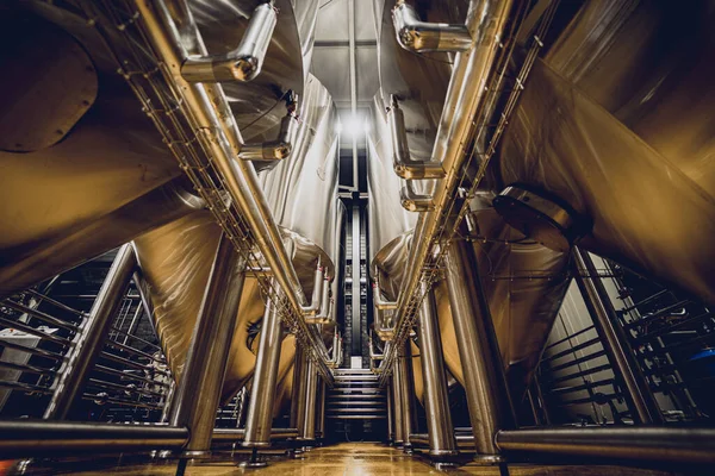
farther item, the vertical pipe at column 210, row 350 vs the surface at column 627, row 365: The surface at column 627, row 365.
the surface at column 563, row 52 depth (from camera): 2.6 meters.
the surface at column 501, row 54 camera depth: 2.3 meters.
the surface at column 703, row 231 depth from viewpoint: 2.4 meters.
